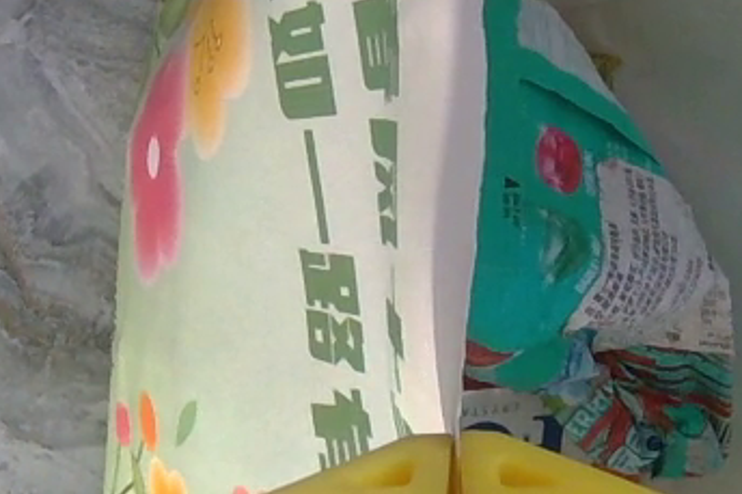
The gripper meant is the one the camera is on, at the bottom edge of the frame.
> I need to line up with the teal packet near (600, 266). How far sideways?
right by 0.028m
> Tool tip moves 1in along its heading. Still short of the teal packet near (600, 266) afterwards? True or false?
true
